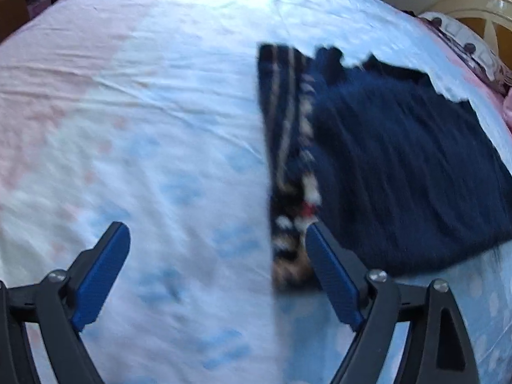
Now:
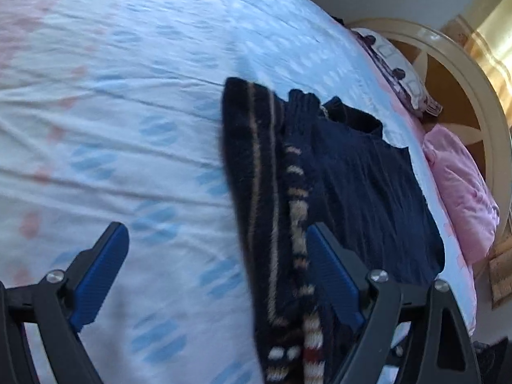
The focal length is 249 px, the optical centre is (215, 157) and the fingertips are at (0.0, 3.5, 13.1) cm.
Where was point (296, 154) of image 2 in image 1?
[309, 80]
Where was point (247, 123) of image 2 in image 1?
[271, 67]
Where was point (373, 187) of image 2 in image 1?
[416, 122]
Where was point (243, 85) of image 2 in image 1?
[270, 48]
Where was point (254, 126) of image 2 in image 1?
[277, 69]
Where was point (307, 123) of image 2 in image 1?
[328, 66]
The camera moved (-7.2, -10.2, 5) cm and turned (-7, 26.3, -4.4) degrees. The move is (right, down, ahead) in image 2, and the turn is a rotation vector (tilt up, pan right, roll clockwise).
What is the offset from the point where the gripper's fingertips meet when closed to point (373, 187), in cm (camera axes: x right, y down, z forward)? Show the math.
Same point in image 1: (416, 122)
Lens distortion: too large to triangulate
Depth by eye ≈ 26.9 cm
Right of the camera ≈ 20.2 cm
Down from the camera ≈ 3.8 cm
Offset = (right, down, depth) - fingertips = (20.2, 3.8, 26.9) - (0.0, 3.5, 13.1) = (20.2, 0.3, 13.8) cm
Between the fingers? no
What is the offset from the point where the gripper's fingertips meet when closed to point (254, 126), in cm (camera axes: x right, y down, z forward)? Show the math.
Same point in image 1: (277, 69)
Lens distortion: too large to triangulate
Depth by eye ≈ 19.4 cm
Right of the camera ≈ 3.2 cm
Down from the camera ≈ -2.4 cm
Offset = (right, down, depth) - fingertips = (3.2, -2.4, 19.4) - (0.0, 3.5, 13.1) = (3.2, -5.9, 6.3) cm
Between the fingers? no
